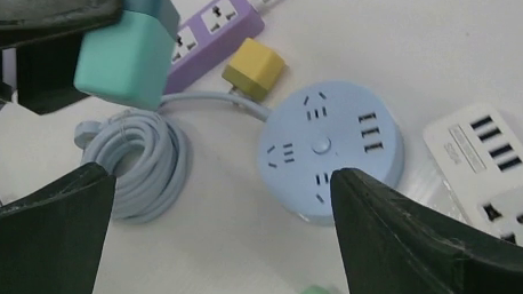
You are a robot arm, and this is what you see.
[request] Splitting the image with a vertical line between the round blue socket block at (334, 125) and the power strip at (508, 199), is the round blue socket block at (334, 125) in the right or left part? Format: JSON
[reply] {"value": "left"}
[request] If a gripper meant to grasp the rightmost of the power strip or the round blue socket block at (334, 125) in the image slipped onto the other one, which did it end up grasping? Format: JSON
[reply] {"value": "the round blue socket block"}
